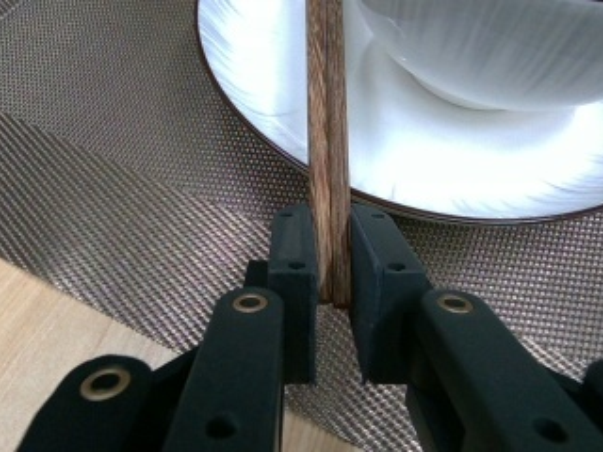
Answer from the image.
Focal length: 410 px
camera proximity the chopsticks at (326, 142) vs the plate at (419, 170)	The chopsticks.
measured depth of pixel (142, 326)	12.8 cm.
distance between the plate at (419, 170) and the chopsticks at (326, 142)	5.3 cm.
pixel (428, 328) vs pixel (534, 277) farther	Pixel (534, 277).
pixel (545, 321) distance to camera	12.9 cm.
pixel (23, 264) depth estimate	13.6 cm.
